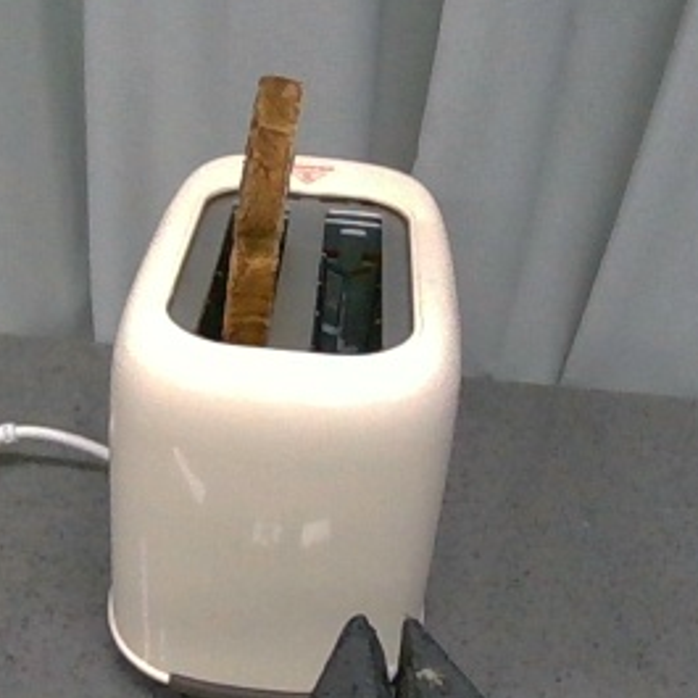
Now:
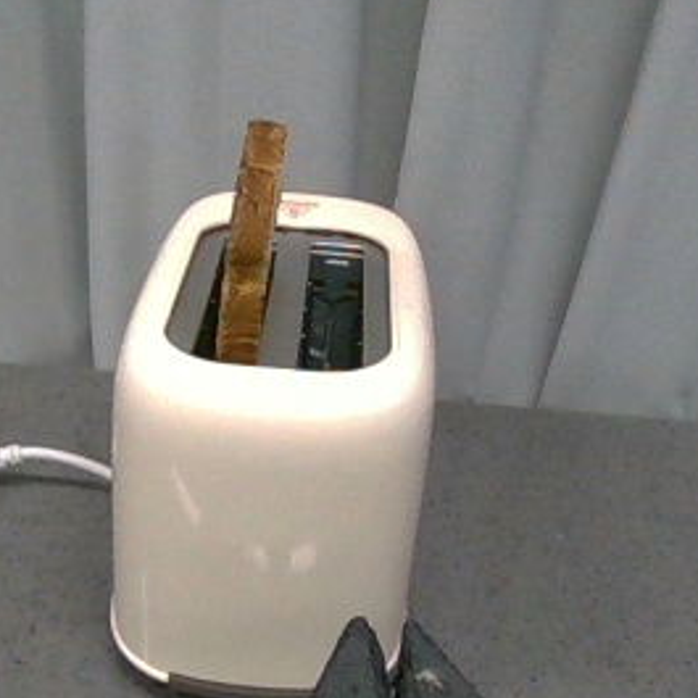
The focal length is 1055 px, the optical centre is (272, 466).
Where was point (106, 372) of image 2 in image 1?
[105, 347]
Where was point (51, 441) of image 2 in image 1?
[47, 418]
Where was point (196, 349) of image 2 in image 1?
[201, 327]
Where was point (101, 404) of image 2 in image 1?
[100, 379]
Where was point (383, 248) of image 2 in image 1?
[403, 217]
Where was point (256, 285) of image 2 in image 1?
[267, 259]
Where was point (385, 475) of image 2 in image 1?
[406, 463]
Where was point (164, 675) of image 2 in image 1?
[165, 675]
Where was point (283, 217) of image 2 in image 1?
[296, 182]
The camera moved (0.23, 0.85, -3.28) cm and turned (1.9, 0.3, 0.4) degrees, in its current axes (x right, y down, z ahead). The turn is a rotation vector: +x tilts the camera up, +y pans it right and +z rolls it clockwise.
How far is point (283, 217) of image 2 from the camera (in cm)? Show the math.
Match in image 1: (296, 182)
Lens distortion: small
Without the rotation = (296, 182) rotated by (-1.9, -0.3, -0.4) degrees = (288, 219)
Disparity in x = 288 - 283 = 5 px, too small to triangulate
Estimated depth ~ 52.9 cm
